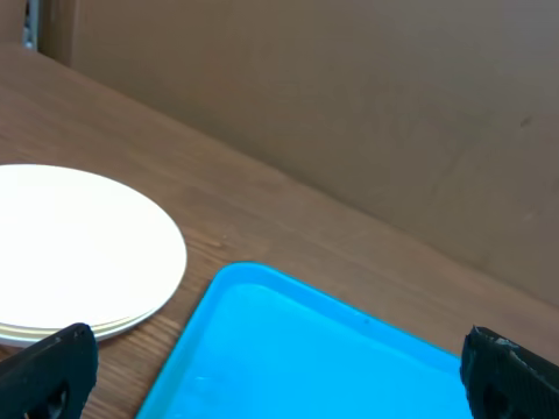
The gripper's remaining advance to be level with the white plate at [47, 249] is 17.5 cm.
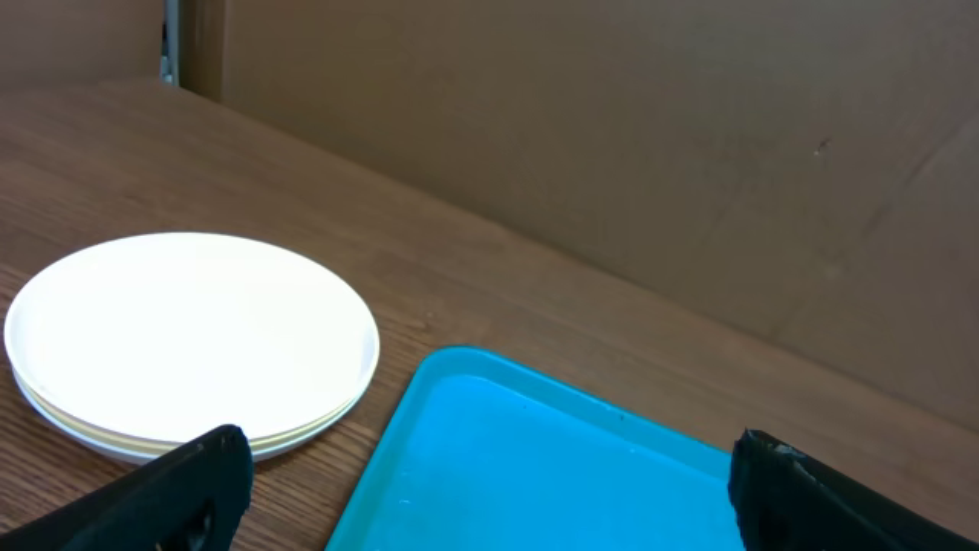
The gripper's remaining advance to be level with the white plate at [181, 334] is 17.6 cm.
